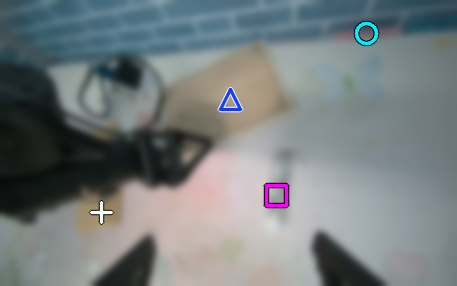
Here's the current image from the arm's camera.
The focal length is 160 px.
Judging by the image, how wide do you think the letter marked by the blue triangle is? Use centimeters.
Approx. 25.2 centimeters
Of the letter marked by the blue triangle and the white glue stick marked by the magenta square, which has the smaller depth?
The white glue stick
